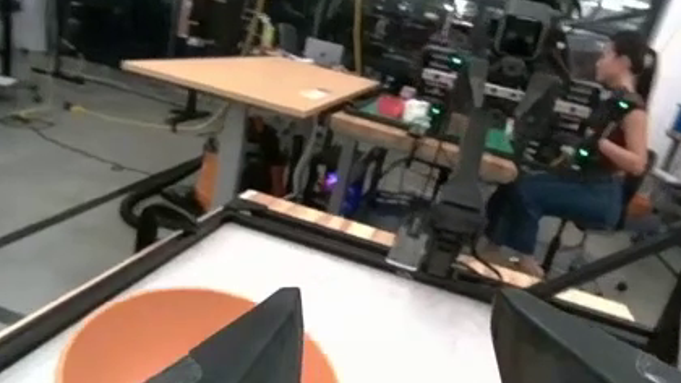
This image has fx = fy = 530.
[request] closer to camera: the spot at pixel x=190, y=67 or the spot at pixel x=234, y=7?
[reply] The spot at pixel x=190, y=67
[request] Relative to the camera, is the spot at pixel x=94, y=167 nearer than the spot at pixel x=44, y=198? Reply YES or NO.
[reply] NO
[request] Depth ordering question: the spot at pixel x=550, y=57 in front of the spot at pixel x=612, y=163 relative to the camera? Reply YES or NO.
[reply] YES
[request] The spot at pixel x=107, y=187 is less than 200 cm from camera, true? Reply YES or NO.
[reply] NO
